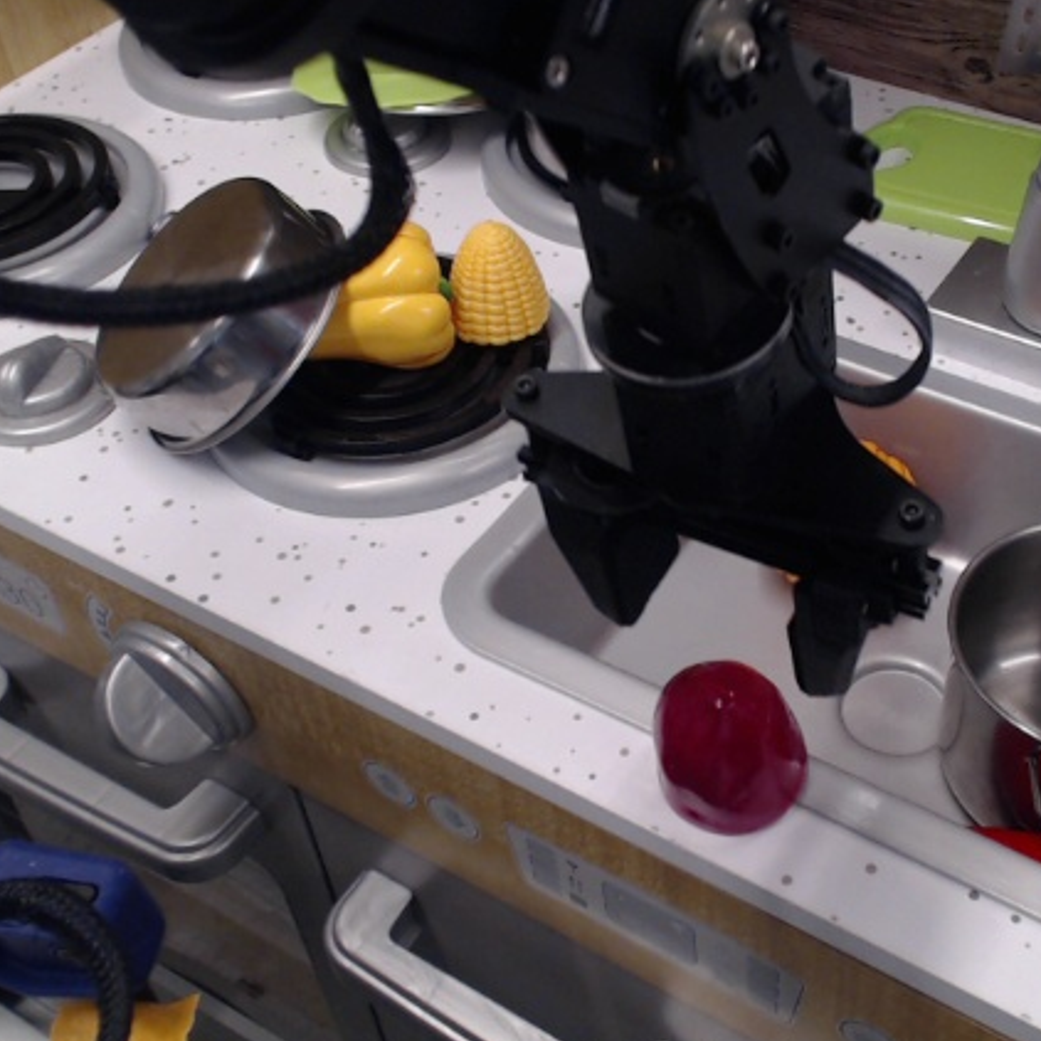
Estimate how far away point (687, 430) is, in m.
0.294
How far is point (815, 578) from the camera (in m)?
0.317
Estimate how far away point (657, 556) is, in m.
0.376
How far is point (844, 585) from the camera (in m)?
0.311
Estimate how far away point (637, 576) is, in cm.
36.8
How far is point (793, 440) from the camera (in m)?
0.317
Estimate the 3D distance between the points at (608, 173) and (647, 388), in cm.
4.0
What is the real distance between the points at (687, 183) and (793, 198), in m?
0.018
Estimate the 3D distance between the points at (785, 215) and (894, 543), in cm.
7.8
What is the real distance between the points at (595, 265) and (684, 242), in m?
0.029
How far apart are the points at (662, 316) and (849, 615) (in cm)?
8.2
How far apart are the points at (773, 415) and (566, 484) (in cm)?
5.7
